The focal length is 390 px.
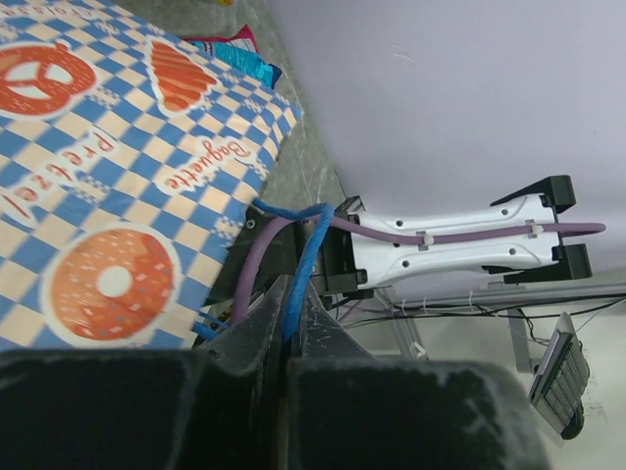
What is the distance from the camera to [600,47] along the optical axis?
23.95 inches

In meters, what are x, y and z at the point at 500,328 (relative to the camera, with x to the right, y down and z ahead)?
(0.445, 0.221, 0.904)

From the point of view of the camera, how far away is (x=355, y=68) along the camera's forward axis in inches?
30.85

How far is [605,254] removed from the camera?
0.741 m

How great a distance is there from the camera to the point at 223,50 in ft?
1.605

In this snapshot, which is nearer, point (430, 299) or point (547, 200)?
point (547, 200)

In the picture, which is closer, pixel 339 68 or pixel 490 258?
pixel 490 258

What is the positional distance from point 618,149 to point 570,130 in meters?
0.084

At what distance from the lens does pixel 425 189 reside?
83.8cm

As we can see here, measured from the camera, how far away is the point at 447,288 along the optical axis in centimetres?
90.6

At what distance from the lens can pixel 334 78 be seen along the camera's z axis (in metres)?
0.813

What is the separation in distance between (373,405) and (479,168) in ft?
2.699

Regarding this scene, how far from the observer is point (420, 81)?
2.439 ft

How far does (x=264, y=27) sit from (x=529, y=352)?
88.5 centimetres

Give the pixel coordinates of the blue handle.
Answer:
(310, 257)

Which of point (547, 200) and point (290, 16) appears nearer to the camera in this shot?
point (547, 200)

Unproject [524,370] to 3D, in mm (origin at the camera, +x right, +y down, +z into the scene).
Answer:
(482, 309, 866)

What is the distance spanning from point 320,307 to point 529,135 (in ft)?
2.454
